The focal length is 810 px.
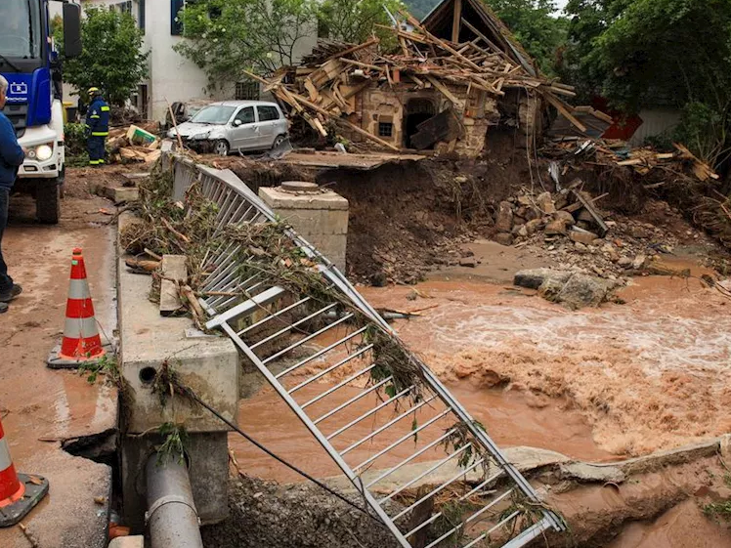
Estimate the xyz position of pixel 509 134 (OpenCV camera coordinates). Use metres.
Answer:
(3.93, -3.82, 22.25)

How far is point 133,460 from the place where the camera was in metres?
4.78

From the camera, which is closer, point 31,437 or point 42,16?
point 31,437

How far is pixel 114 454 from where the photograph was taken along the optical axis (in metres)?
4.58

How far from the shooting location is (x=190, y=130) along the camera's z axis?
2021 cm

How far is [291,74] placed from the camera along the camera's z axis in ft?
77.2

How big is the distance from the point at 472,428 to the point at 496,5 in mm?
32226

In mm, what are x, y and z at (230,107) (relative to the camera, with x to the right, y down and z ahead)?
(-3504, -4293, 20760)

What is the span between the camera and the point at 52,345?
5.83 m

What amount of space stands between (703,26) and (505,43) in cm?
593

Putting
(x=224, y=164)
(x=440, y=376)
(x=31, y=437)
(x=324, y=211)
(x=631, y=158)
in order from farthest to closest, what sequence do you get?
(x=631, y=158) → (x=224, y=164) → (x=324, y=211) → (x=440, y=376) → (x=31, y=437)

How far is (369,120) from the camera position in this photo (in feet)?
70.4

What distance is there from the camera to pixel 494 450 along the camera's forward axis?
504cm

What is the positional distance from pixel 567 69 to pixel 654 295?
46.9 feet

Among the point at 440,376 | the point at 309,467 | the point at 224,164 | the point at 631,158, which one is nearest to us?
the point at 309,467

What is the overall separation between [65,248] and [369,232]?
8.07 m

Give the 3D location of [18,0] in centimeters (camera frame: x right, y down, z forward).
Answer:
(-412, -324, 943)

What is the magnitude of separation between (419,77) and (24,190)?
41.0 ft

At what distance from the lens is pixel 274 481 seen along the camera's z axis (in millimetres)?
5652

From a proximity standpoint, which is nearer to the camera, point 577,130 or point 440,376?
point 440,376

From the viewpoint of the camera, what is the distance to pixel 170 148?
11.7 meters

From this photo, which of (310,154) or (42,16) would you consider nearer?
(42,16)

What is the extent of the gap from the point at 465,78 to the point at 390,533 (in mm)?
17049
